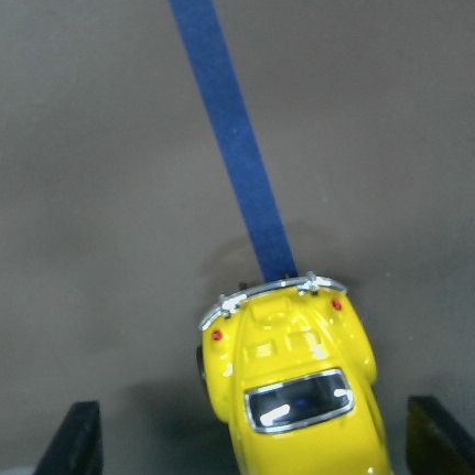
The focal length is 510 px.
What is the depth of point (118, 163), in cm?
13.9
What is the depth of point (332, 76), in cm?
13.3
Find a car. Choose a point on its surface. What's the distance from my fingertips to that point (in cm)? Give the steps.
Where the fingertips would meet: at (250, 410), depth: about 16.0 cm
Car: at (288, 368), depth: about 12.7 cm
Ahead = object depth - fingertip depth = 12.7 - 16.0 = -3.3 cm
Right of the fingertips: about 0.7 cm
Down from the fingertips: about -2.2 cm
Distance = sqrt(ahead^2 + right^2 + down^2) = sqrt((-3.3)^2 + 0.7^2 + (-2.2)^2) = 4.0 cm
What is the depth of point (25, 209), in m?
0.143
